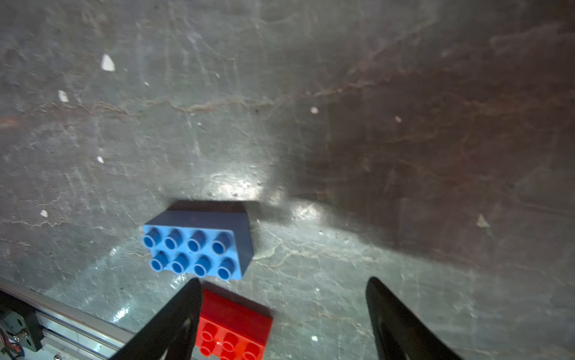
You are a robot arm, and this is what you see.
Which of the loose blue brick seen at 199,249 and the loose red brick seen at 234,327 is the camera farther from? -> the loose red brick
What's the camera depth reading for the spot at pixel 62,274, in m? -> 0.206 m
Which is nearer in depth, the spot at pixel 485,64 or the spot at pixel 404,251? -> the spot at pixel 485,64
